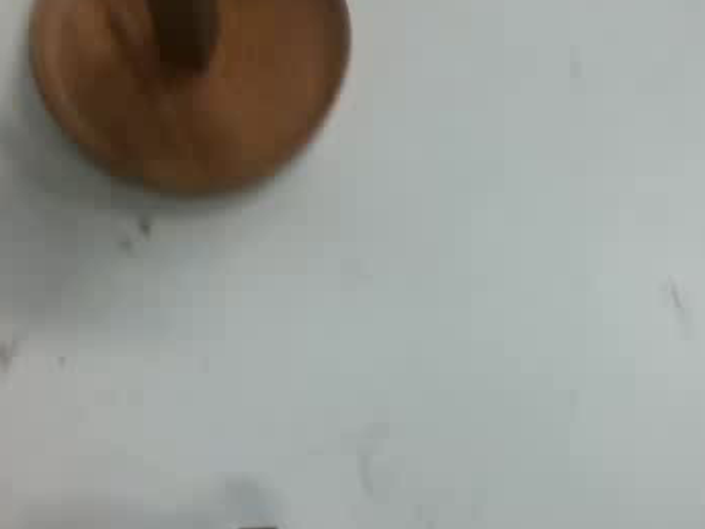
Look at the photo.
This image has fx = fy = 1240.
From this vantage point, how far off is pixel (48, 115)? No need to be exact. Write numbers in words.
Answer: Five hundred ninety-three millimetres
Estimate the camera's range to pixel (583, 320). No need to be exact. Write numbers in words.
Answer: Five hundred sixty-seven millimetres
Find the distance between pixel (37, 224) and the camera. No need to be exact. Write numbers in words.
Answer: Five hundred seventy-six millimetres
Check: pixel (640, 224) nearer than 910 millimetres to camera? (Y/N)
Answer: Y
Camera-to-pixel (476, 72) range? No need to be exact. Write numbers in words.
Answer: Six hundred seven millimetres
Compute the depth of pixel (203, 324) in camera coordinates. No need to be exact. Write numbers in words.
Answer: Five hundred sixty-three millimetres
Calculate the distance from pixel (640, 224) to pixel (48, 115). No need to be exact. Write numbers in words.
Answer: Two hundred eighty-three millimetres
